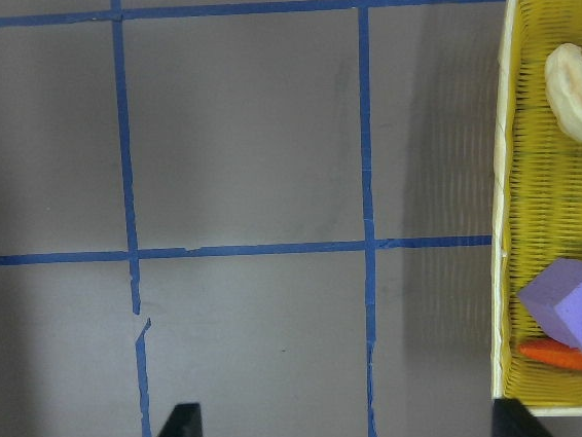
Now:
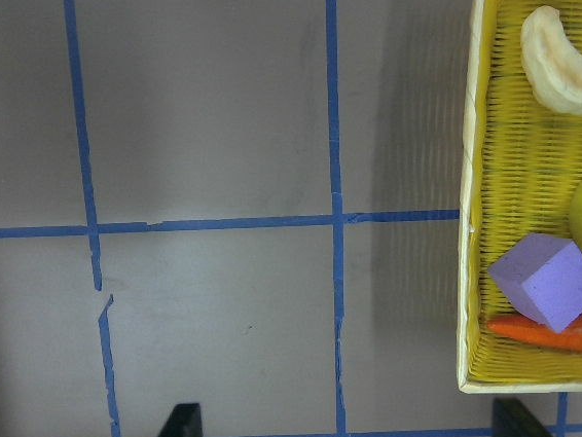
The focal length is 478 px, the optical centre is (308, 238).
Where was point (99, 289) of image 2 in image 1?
[137, 313]
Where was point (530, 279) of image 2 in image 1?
[562, 302]
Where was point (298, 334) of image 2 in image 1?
[331, 358]
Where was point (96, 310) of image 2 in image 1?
[133, 333]
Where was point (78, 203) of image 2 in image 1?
[120, 229]
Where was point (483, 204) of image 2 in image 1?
[512, 230]
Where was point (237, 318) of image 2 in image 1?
[270, 342]
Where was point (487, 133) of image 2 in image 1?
[514, 162]
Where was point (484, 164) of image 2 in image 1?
[512, 191]
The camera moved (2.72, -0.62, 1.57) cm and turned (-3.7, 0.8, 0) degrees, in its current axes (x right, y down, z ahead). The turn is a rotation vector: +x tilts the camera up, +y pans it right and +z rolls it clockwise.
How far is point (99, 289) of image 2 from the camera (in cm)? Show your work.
Match in image 1: (137, 313)
Lens distortion: small
Corrected for the turn = (137, 313) rotated by (3.7, -0.8, 0) degrees = (131, 282)
Shift in x = 131 - 99 = 32 px
Pixels from centre = 131 - 308 = -177 px
Depth = (focal length * move right - pixels from centre * move ahead) / shift = (478 * 2.72 - (-177) * 1.57) / 32 = (1300.16 - (-277.89)) / 32 = 1578.05 / 32 = 49.3 cm
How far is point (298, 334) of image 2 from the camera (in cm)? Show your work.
Match in image 1: (331, 358)
Lens distortion: small
Corrected for the turn = (331, 358) rotated by (3.7, -0.8, 0) degrees = (324, 326)
Shift in x = 324 - 298 = 26 px
Pixels from centre = 324 - 308 = 16 px
Depth = (focal length * move right - pixels from centre * move ahead) / shift = (478 * 2.72 - 16 * 1.57) / 26 = (1300.16 - 25.12) / 26 = 1275.04 / 26 = 49.0 cm
